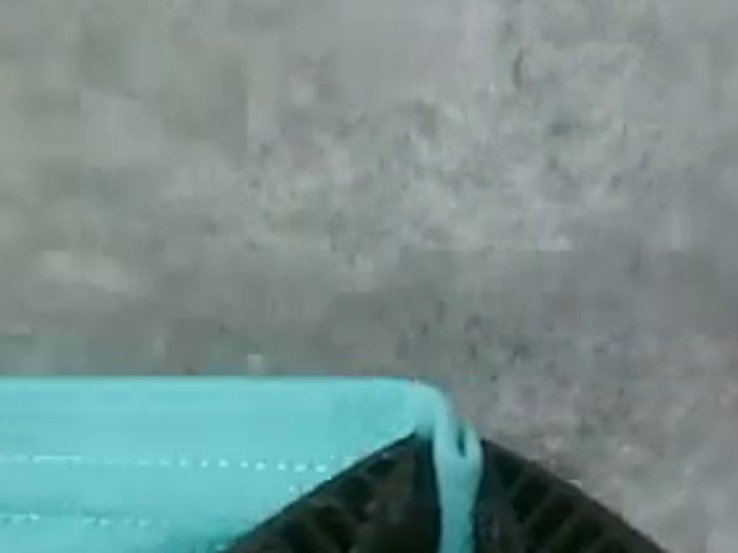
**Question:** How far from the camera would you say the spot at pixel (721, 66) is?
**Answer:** around 0.152 m

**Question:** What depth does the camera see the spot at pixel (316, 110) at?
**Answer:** around 0.158 m

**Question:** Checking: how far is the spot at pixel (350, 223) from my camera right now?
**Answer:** around 0.159 m

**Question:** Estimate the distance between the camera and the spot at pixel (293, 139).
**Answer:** around 0.158 m

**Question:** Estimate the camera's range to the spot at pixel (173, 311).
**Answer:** around 0.162 m

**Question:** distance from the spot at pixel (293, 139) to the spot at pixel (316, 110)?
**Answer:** around 0.005 m

